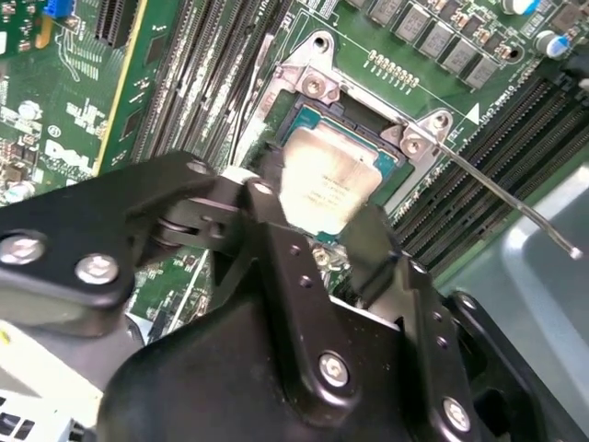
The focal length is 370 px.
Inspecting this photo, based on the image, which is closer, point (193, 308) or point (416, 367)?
point (416, 367)

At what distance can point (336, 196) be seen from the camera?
6.26 inches

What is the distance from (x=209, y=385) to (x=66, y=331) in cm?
2.6

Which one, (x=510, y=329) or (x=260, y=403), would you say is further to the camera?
(x=510, y=329)

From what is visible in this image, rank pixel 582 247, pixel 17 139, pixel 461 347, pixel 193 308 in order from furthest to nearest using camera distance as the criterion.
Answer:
pixel 193 308 > pixel 17 139 > pixel 582 247 > pixel 461 347

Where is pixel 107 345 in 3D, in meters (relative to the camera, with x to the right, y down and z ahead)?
(-0.033, 0.023, 0.064)

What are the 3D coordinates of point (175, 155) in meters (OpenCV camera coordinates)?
(-0.036, -0.019, 0.110)

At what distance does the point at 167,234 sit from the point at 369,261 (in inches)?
2.92

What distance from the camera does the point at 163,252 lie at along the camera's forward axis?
0.10 m

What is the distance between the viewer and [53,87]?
5.80 inches

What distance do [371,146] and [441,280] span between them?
87 mm

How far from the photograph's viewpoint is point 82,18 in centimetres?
13.2

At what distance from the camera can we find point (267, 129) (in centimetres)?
15.1

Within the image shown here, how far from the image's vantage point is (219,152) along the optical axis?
15.7 cm

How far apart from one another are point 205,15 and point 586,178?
0.17 m

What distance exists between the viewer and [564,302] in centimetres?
13.7

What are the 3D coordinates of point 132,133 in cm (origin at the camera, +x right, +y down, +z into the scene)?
(-6.4, -3.4, 14.5)

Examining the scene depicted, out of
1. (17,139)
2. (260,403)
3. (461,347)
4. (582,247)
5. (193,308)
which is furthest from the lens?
(193,308)

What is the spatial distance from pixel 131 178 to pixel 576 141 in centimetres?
16.3

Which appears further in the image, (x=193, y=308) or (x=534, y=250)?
(x=193, y=308)

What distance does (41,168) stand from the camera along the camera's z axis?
17.0 cm

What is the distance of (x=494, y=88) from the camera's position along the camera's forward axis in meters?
0.14
